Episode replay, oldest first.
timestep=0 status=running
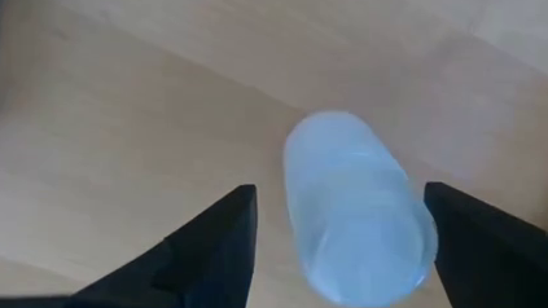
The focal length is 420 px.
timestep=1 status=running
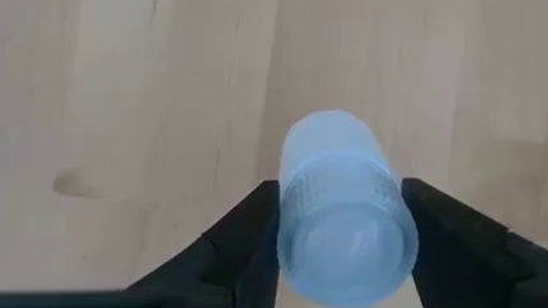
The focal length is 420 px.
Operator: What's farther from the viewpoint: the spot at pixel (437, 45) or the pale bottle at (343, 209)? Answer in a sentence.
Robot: In this photo, of the spot at pixel (437, 45) and the pale bottle at (343, 209), the more distant one is the spot at pixel (437, 45).
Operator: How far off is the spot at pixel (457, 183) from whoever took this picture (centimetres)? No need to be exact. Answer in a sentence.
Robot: The camera sees the spot at pixel (457, 183) at a depth of 20 cm.
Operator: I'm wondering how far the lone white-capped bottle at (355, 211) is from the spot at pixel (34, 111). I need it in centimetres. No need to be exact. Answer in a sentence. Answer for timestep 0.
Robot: The segment joining the spot at pixel (34, 111) and the lone white-capped bottle at (355, 211) has a length of 11 cm.
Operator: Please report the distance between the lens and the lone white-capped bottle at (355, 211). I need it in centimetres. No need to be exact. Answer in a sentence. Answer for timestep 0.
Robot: The distance from the camera to the lone white-capped bottle at (355, 211) is 9 cm.
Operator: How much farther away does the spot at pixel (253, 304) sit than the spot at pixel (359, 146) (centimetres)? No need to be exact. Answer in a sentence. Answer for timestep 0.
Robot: The range offset of the spot at pixel (253, 304) beyond the spot at pixel (359, 146) is 5 cm.
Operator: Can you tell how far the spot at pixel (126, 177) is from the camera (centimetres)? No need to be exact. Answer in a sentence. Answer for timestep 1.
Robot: The spot at pixel (126, 177) has a depth from the camera of 21 cm.
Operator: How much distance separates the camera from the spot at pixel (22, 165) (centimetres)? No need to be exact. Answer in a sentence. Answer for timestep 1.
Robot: The picture puts the spot at pixel (22, 165) at a depth of 21 cm.
